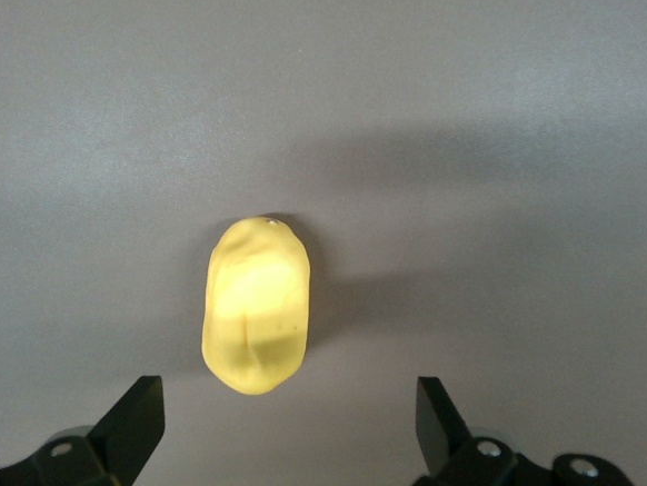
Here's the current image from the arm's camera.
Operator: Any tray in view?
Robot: no
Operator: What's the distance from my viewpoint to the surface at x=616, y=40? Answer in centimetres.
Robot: ~21.5 cm
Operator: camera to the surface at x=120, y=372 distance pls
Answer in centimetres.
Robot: ~24.3 cm
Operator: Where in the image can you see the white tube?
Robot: I don't see the white tube anywhere in the frame.
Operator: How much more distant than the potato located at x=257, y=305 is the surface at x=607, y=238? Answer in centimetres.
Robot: ~3.9 cm
